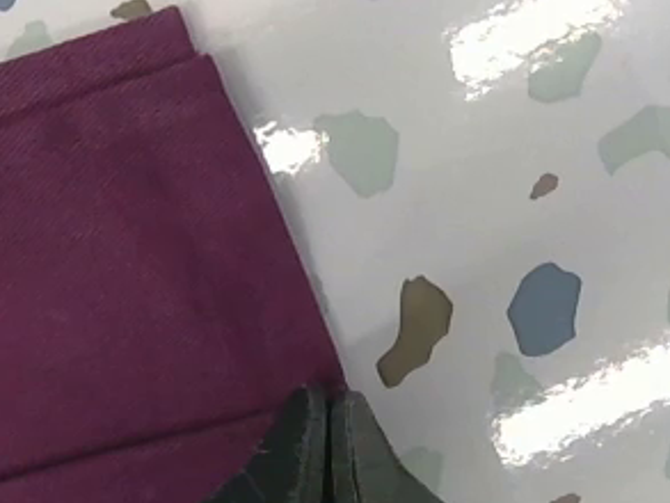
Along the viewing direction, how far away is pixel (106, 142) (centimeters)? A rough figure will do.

15 centimeters

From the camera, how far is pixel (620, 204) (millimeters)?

147 millimeters

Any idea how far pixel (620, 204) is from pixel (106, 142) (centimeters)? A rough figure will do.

8 centimeters

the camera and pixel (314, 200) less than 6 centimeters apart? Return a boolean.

False

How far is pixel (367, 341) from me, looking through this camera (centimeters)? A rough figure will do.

15 centimeters

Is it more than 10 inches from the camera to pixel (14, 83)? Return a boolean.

False

